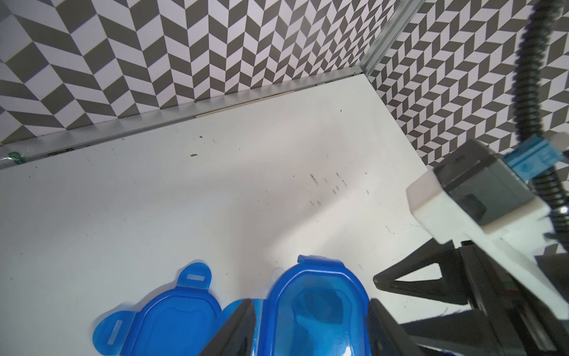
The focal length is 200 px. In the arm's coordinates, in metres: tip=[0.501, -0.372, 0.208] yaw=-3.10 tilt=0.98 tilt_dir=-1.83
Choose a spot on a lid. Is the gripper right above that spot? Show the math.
Lid: pixel (172, 327)
Spot straight below the gripper: (242, 296)
Offset right in the image ≈ -0.068 m
Offset up in the image ≈ -0.026 m
Image right, in the arm's axes = (cos(yaw), sin(yaw)) = (cos(-3.10), sin(-3.10)) = (-0.999, -0.042)
Image up, in the arm's axes = (-sin(yaw), cos(yaw)) = (0.042, -0.999)
Move = offset right · image right + offset up · image up = -0.068 · (-0.999, -0.042) + (-0.026) · (0.042, -0.999) = (0.067, 0.029) m
New position = tip + move = (0.501, -0.372) + (0.067, 0.029) = (0.568, -0.343) m
Length of the move = √(0.067² + 0.029²) = 0.073 m
Lined up (within 0.02 m)? 0.073 ≥ 0.02, so no
